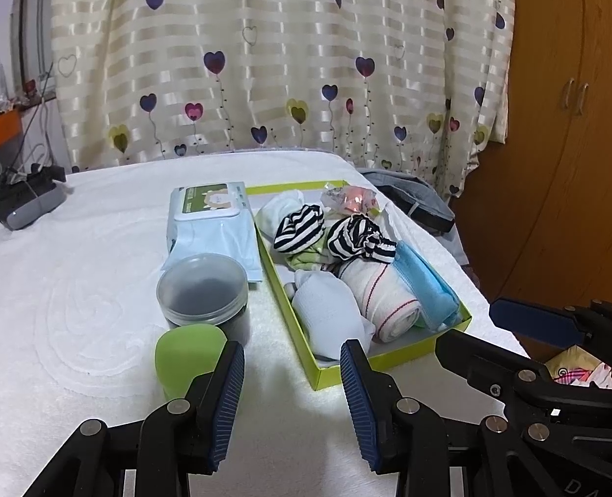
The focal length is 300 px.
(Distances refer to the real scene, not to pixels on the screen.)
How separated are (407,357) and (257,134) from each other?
66.2 centimetres

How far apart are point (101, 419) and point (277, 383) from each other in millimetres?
143

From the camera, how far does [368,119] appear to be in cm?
88.1

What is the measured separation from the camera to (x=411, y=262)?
0.830 ft

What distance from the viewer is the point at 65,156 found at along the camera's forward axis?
20.75 inches

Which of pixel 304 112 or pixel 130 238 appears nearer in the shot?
pixel 130 238

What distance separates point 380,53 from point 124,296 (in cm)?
87.8

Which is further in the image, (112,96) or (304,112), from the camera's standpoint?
(304,112)

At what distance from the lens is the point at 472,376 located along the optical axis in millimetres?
97

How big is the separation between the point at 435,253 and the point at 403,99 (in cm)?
66.9

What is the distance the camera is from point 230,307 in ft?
0.649

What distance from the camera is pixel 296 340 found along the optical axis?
0.758 feet

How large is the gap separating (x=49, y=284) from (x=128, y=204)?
18.8 cm

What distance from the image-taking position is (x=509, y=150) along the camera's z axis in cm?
81.2

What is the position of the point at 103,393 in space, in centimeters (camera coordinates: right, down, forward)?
(-15.9, 11.2, 17.9)

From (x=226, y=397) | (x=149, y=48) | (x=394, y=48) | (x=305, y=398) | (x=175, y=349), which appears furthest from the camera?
(x=394, y=48)

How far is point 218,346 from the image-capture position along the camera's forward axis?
16.8 centimetres

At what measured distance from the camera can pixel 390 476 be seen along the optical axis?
0.507 ft

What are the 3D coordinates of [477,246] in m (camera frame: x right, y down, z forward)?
(0.653, -0.019, 1.021)

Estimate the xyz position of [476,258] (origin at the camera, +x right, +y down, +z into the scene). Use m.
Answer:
(0.656, 0.029, 1.032)

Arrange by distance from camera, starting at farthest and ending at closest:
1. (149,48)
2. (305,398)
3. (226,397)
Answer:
(149,48) → (305,398) → (226,397)

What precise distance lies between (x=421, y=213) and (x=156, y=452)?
734mm

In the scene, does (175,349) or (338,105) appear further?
(338,105)
